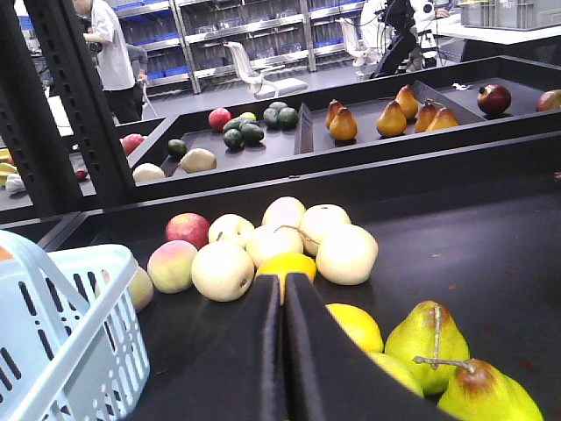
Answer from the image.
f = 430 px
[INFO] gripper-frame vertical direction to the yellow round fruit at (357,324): Down
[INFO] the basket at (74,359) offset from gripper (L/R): Left 15.2cm
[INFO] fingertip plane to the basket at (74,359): 16.6cm
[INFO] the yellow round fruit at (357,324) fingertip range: 34.2cm
